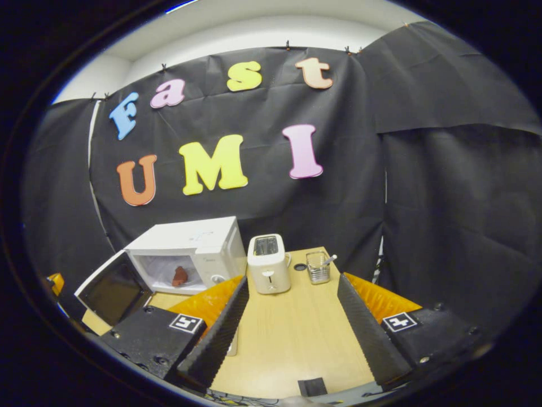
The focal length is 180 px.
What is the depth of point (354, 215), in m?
0.936
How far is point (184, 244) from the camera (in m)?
0.486
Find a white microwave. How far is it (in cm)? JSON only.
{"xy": [197, 246], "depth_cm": 47.1}
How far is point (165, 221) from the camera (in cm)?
82.1
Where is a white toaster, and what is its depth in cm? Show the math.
Location: (267, 264)
Edge pixels: (247, 267), (287, 261)
Apparent size = √((287 - 247)² + (267 - 261)²) = 40 px
Real size ≈ 12.8 cm
Distance from the camera = focal length × real size / apparent size = 180 × 12.8 / 40 = 57.6 cm
